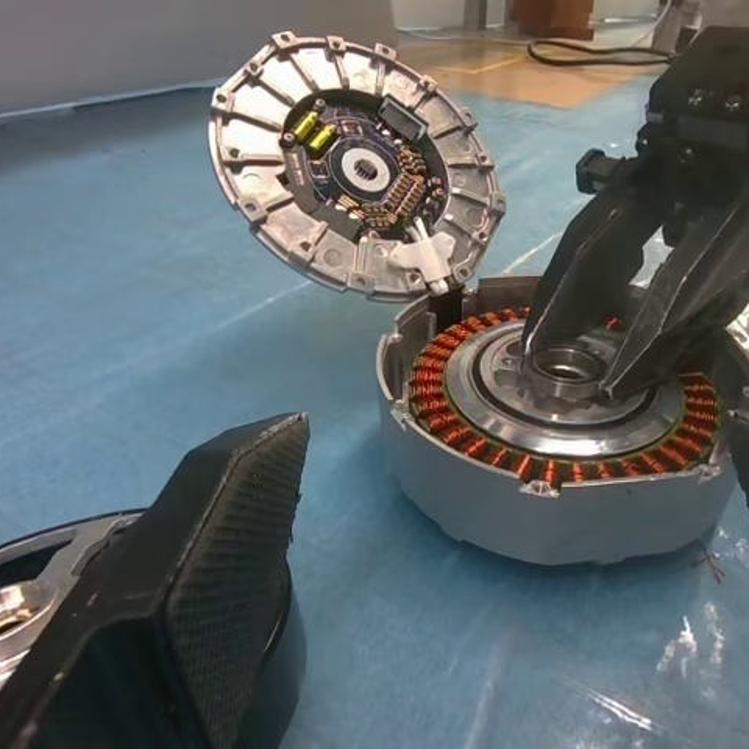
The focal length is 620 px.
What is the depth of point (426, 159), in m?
0.204
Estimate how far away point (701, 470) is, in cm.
12.6
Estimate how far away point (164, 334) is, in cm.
22.9
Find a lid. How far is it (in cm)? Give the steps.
Pixel: (354, 170)
Edges: (244, 67), (471, 274)
Apparent size = √((471 − 244)² + (274 − 67)²) = 307 px
Real size ≈ 8.8 cm
Distance from the camera = focal length × real size / apparent size = 620 × 8.8 / 307 = 17.8 cm
